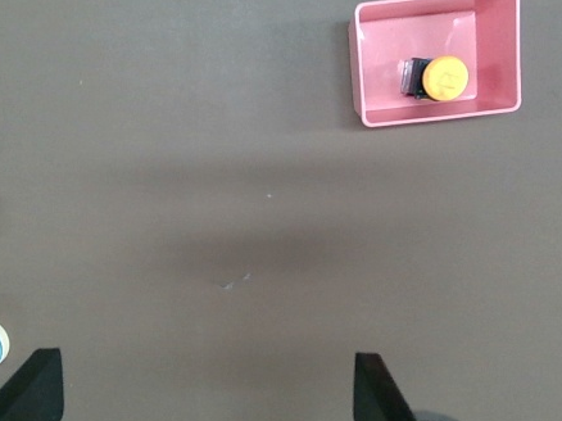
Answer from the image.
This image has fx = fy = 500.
Would it be wrong to say the yellow cap at <445, 72> is in the left half of the picture?
A) yes B) no
Answer: A) yes
If each half of the frame held a separate inventory, which half's inventory, right or left, would be missing the yellow cap at <445, 72>?
A) left B) right
Answer: A) left
Want the pink box at <471, 27> farther from the image centre? Push it from which side, left or right?
A) right B) left
Answer: B) left
